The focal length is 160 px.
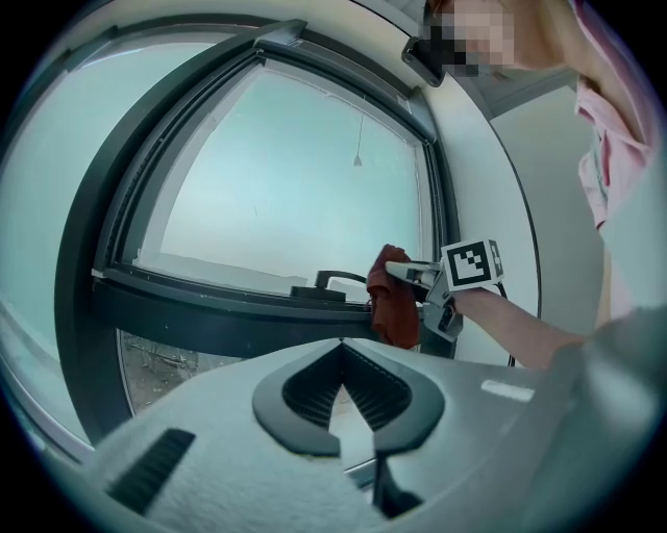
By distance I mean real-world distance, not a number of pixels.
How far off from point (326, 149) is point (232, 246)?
364mm

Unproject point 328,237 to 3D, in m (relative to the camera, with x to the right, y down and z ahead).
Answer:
(-0.020, -0.063, 0.373)

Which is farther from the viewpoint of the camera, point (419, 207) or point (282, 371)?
point (419, 207)

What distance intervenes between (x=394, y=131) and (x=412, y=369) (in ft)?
2.763

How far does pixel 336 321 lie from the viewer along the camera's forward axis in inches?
11.16

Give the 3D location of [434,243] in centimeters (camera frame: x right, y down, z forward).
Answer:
(34.2, -7.4, 50.4)

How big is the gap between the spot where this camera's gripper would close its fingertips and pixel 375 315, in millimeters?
199

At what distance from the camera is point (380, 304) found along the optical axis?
0.292 metres

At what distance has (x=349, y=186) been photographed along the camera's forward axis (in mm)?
417

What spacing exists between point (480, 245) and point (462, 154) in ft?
2.228

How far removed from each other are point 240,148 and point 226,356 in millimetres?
435

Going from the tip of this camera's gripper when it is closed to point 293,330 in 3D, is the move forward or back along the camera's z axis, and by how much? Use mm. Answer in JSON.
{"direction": "forward", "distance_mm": 139}

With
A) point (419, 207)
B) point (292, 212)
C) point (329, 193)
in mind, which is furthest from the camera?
point (419, 207)

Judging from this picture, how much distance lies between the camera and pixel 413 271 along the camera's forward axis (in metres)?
0.251

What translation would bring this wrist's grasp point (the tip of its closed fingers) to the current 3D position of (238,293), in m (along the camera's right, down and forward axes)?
(-0.163, -0.008, 0.112)

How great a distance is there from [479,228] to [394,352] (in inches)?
24.50

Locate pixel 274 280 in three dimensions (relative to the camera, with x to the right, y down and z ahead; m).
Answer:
(-0.127, 0.034, 0.305)

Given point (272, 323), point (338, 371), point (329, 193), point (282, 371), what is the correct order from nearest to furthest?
point (282, 371) → point (338, 371) → point (272, 323) → point (329, 193)

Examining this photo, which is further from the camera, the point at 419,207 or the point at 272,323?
the point at 419,207

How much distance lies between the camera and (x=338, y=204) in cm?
39.4

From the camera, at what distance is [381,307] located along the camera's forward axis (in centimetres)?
29.0

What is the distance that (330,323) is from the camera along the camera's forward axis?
0.921ft

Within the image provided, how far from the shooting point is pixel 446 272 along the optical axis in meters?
0.193

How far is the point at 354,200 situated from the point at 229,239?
1.071ft

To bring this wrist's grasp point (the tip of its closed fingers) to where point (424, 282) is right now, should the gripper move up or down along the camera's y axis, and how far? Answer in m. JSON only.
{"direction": "up", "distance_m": 0.023}

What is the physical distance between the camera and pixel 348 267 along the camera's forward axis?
390mm

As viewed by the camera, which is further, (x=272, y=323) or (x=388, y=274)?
(x=388, y=274)
